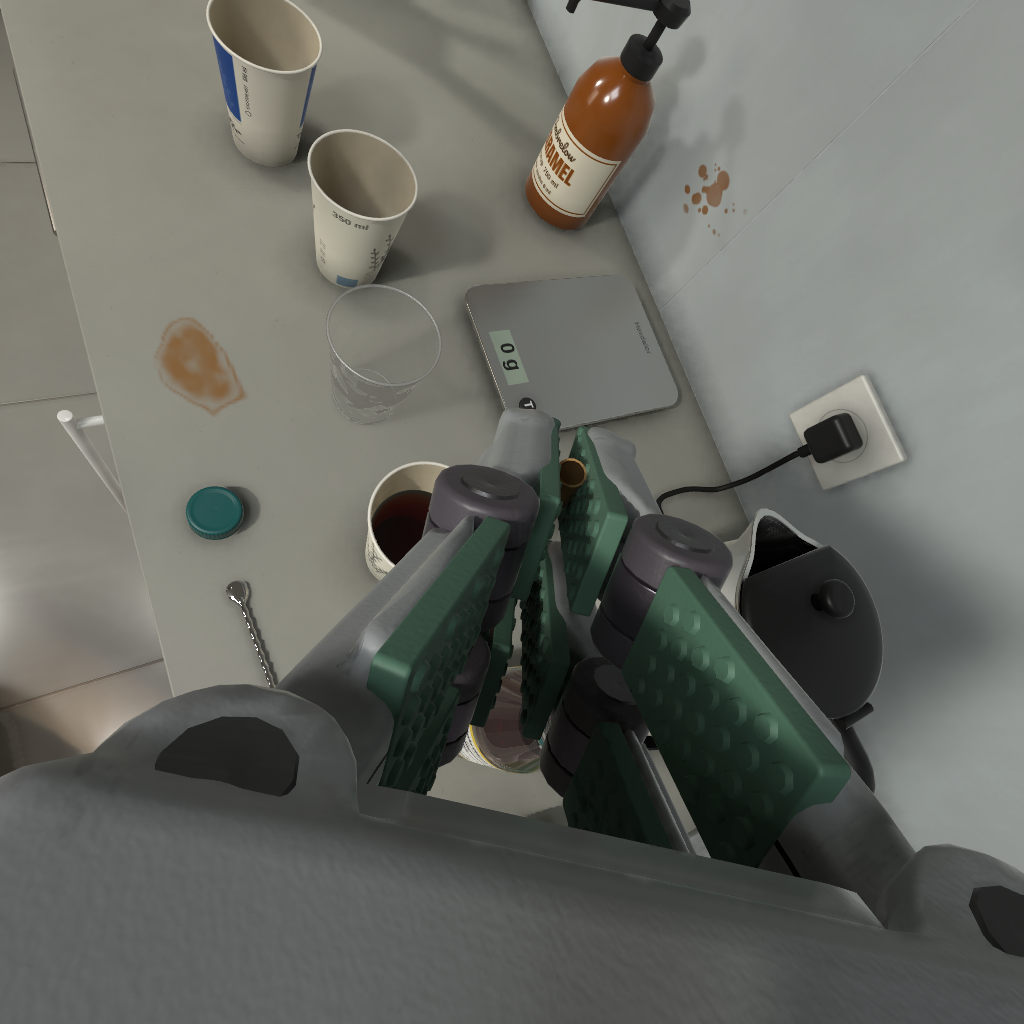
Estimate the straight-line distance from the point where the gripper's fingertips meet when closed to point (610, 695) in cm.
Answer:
3.9

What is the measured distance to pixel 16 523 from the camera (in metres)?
1.175

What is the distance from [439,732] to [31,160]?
1.915 metres

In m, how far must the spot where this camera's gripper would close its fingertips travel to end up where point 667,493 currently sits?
0.536

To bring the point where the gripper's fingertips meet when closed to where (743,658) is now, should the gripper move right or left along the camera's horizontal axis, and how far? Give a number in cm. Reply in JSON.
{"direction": "right", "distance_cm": 2.0}

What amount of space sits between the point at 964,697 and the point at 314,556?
0.574 meters

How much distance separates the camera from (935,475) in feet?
1.626

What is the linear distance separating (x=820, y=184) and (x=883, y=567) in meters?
0.350

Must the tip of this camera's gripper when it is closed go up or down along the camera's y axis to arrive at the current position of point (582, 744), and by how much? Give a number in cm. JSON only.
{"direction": "down", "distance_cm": 3.1}

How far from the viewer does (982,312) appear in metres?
0.440

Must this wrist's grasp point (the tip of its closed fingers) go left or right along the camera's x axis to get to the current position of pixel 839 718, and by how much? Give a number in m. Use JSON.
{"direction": "right", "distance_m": 0.199}

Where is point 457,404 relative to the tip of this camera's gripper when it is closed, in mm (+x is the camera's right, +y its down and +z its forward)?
(-59, -114, 450)

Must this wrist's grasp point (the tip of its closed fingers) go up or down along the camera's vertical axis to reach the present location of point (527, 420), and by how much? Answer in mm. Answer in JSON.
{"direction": "up", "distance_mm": 27}

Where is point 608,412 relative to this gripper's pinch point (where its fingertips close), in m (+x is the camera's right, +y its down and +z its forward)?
(0.096, -0.113, 0.495)

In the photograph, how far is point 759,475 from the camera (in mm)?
626

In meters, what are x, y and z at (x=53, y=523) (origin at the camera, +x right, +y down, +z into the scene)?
(-0.930, 0.023, 1.198)

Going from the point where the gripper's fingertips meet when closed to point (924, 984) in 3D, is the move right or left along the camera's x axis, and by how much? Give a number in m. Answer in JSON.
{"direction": "right", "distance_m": 0.018}

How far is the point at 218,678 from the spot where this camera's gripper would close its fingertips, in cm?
39.7

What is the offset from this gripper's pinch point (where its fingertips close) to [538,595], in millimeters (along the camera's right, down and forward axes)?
(0, 10, 2)

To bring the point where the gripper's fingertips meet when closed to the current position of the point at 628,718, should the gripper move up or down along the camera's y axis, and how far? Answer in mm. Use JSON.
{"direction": "down", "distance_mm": 25}
